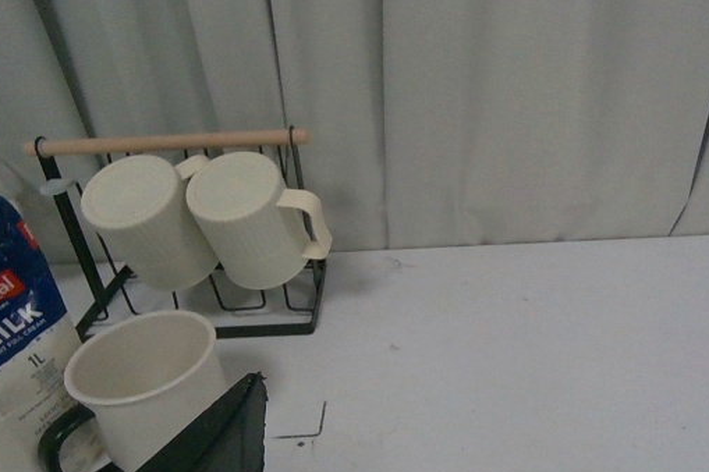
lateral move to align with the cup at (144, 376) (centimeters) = 22.3 to the left
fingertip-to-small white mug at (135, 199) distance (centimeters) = 40.7
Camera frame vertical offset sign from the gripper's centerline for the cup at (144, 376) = down
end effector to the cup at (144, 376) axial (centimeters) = 23.8
